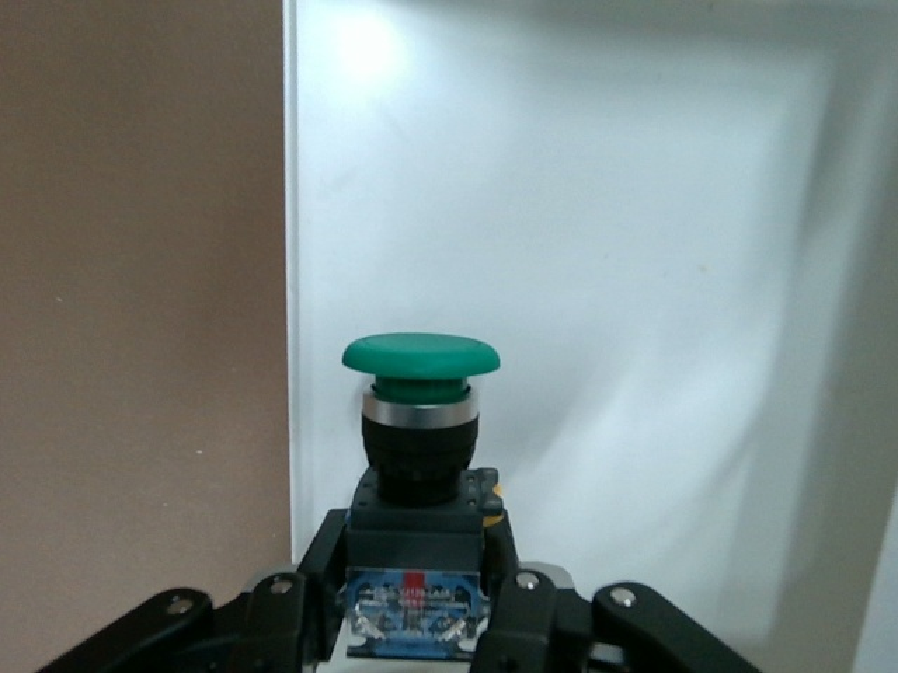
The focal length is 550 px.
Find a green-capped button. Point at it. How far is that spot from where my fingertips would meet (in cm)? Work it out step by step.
Where the fingertips would meet: at (416, 536), depth ≈ 16.4 cm
Green-capped button: at (418, 368), depth ≈ 12.9 cm
Ahead = object depth − fingertip depth = 12.9 − 16.4 = -3.5 cm
Right of the fingertips ≈ 0.3 cm
Down from the fingertips ≈ -5.3 cm
Distance = √(ahead² + right² + down²) = √((-3.5)² + 0.3² + (-5.3)²) = 6.4 cm
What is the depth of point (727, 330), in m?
0.24
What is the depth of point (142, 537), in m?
0.28
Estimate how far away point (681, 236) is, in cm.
22.5
